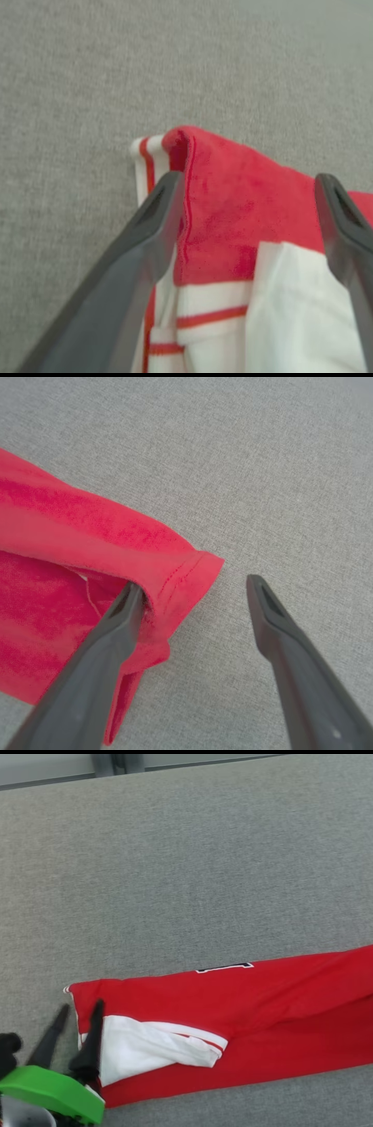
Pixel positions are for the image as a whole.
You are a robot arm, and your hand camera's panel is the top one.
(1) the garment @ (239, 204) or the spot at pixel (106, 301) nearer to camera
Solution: the spot at pixel (106, 301)
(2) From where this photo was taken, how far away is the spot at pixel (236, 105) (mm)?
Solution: around 187 mm
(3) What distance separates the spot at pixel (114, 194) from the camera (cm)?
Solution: around 14.3 cm
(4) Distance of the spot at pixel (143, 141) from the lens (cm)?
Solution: around 14.6 cm
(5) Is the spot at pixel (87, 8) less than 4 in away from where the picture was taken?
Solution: no
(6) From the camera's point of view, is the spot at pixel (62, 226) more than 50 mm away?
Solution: yes
